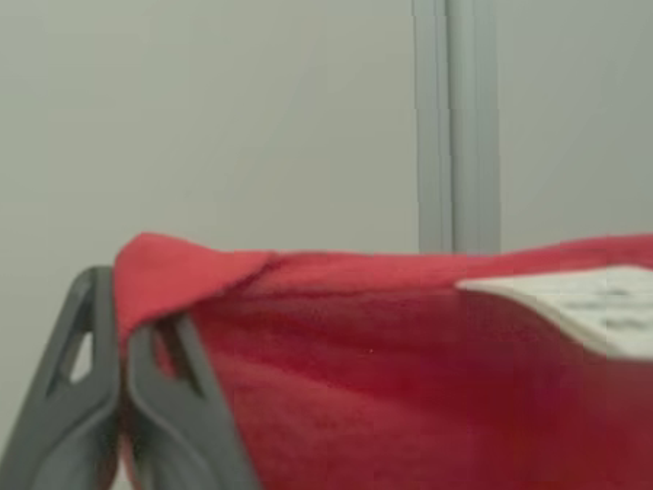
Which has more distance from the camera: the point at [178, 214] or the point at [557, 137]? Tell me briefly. That would be the point at [557, 137].
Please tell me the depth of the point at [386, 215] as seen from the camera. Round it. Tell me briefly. Close to 60 centimeters.
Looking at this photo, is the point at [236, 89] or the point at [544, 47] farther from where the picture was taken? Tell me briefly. The point at [544, 47], I'd say.
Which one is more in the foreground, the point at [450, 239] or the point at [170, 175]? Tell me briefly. The closer one is the point at [170, 175].
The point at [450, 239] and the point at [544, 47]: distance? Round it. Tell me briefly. Straight line: 18 centimeters.
